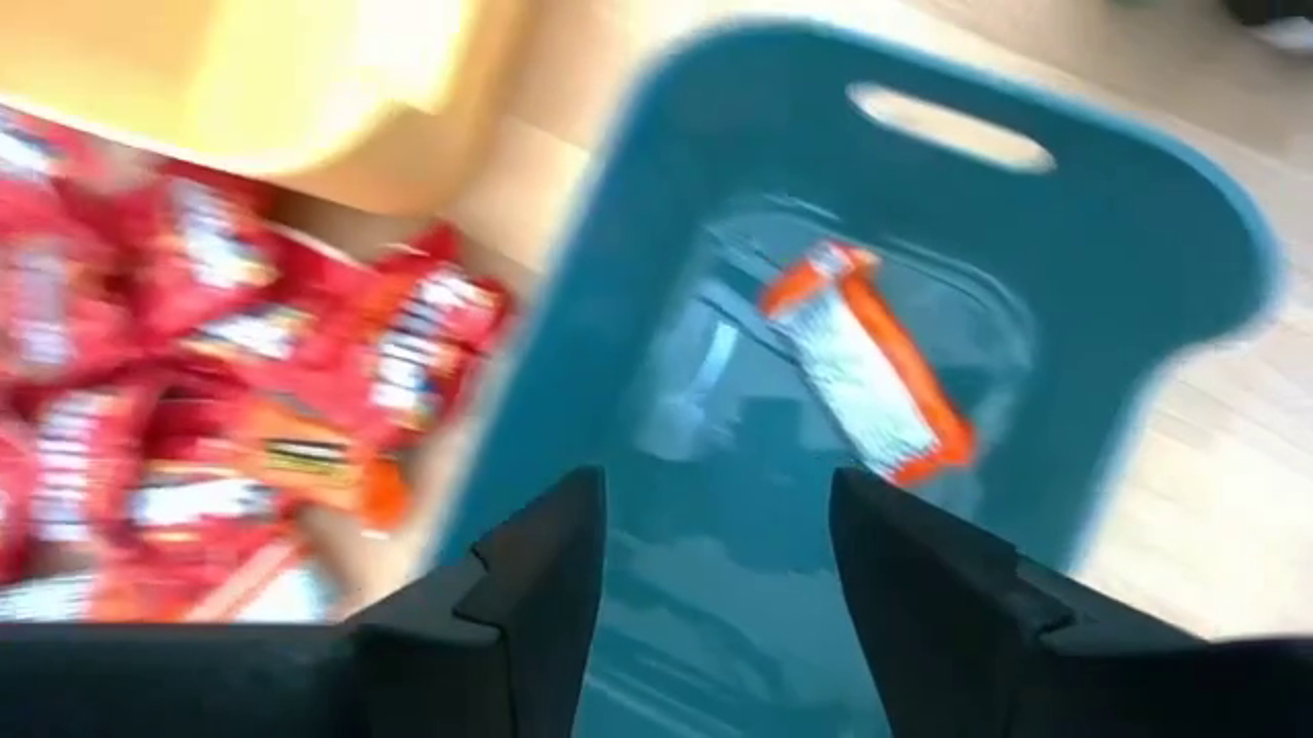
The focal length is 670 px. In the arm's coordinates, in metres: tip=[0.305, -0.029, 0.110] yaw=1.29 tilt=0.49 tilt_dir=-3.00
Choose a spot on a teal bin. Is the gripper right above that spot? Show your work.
Teal bin: pixel (1149, 247)
Spot straight below the gripper: (765, 457)
Offset right in the image ~ 0.093 m
Offset up in the image ~ 0.053 m
Image right, in the arm's axes = (cos(yaw), sin(yaw)) = (cos(1.29), sin(1.29)) = (0.277, 0.961)
Image up, in the arm's axes = (-sin(yaw), cos(yaw)) = (-0.961, 0.277)
Move = offset right * image right + offset up * image up = 0.093 * (0.277, 0.961) + 0.053 * (-0.961, 0.277) = (-0.025, 0.104) m
Target = tip + move = (0.305, -0.029) + (-0.025, 0.104) = (0.280, 0.075) m
Length of the move = sqrt((-0.025)**2 + 0.104**2) = 0.107 m
Lined up (within 0.02 m)? 0.107 >= 0.02, so no
